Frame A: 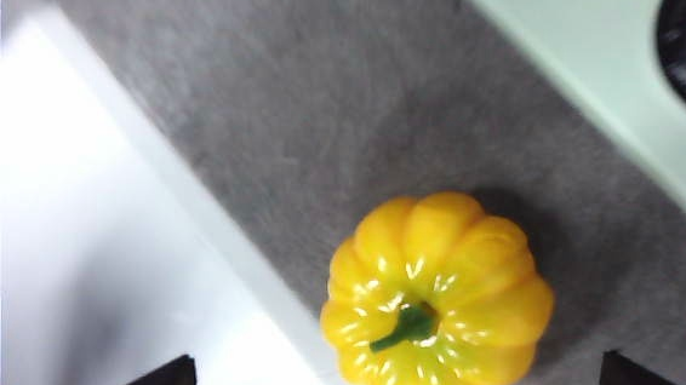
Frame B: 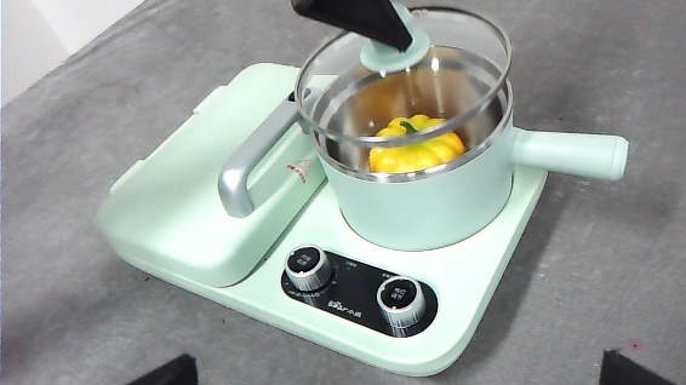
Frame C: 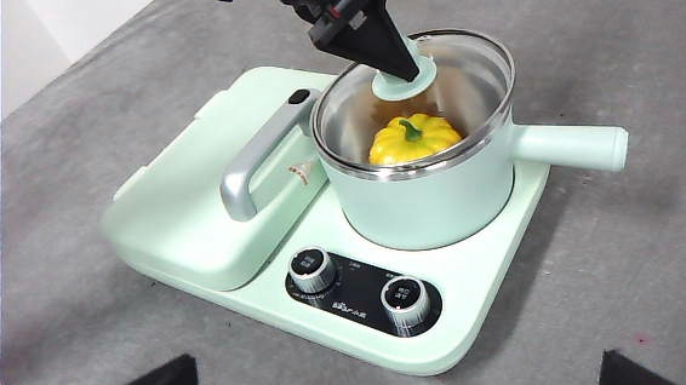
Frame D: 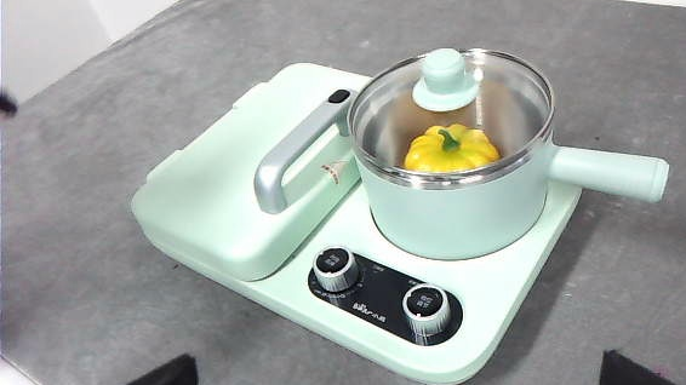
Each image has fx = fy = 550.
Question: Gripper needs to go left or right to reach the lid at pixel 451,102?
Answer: right

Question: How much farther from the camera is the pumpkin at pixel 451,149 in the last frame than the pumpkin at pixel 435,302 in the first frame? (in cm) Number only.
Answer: 26.2

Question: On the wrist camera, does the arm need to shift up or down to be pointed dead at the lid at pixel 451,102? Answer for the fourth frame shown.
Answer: up

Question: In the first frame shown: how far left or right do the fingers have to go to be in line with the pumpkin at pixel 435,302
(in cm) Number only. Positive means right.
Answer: +1.2

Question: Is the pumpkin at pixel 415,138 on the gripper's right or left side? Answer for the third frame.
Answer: right

